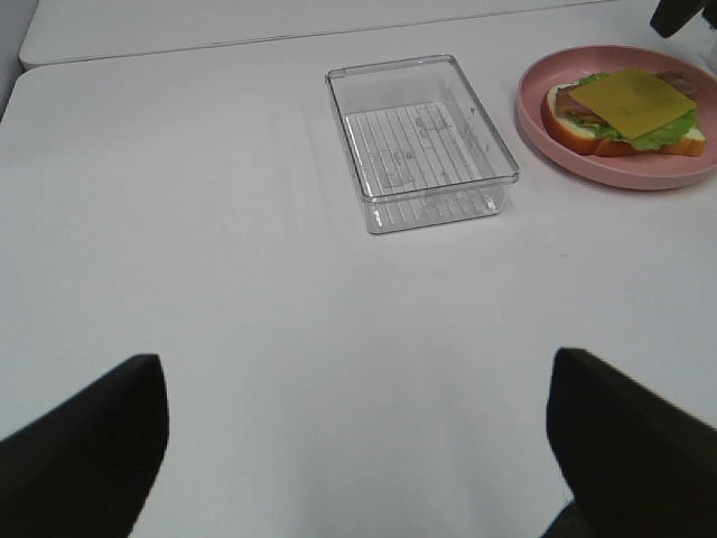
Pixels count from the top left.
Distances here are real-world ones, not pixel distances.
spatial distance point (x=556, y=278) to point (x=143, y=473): 391 mm
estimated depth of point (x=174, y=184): 520 mm
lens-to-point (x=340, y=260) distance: 458 mm
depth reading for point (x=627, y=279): 441 mm
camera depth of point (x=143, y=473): 108 mm
